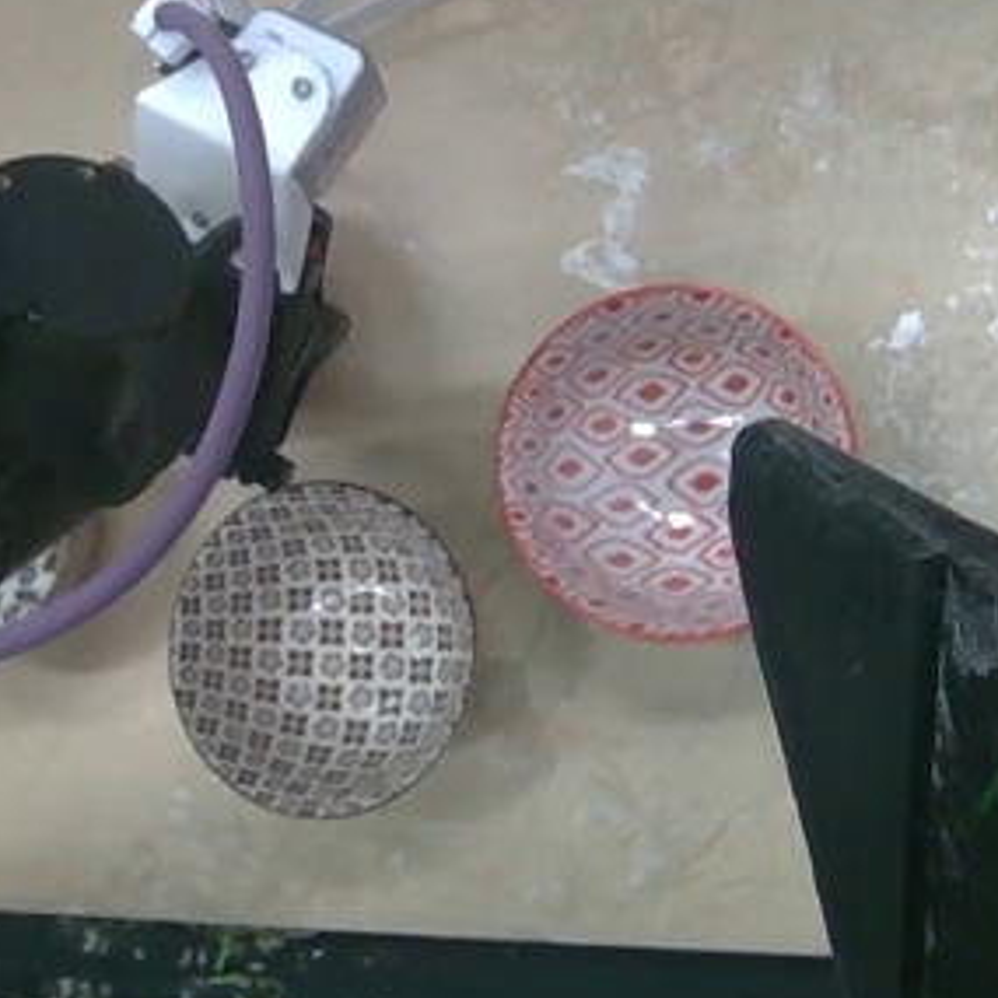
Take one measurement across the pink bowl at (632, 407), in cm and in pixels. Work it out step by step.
Physical size ≈ 11.6 cm
Opposite edges: (569, 603), (753, 301)
Apparent size = √((753 - 569)² + (603 - 301)²) = 354 px
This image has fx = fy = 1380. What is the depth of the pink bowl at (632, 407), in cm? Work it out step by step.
Distance from the camera = focal length · physical size / apparent size = 1380 · 11.6 / 354 = 45.2 cm
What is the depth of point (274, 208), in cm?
38.4
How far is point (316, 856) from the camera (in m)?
0.519
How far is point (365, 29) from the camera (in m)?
0.603
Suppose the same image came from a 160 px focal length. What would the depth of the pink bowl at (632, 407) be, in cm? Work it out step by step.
Distance from the camera = focal length · physical size / apparent size = 160 · 11.6 / 354 = 5.2 cm
